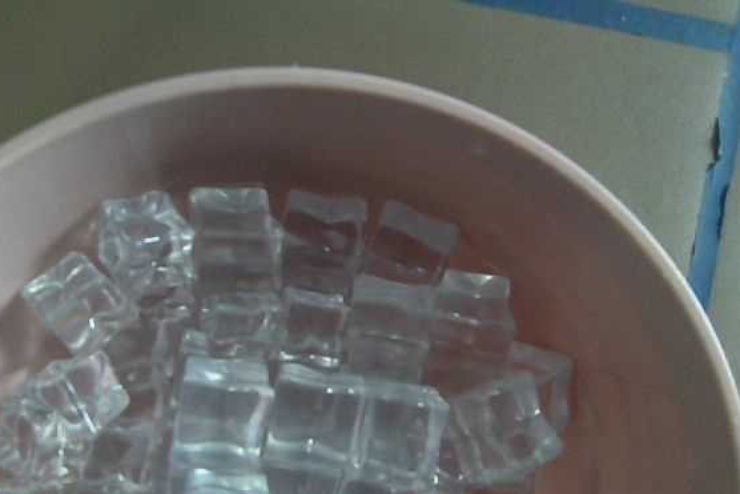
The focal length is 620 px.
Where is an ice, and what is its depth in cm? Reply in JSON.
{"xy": [84, 309], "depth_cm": 15.9}
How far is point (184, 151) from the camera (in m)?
0.14
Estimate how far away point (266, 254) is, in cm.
16.5
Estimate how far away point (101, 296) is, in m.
0.16
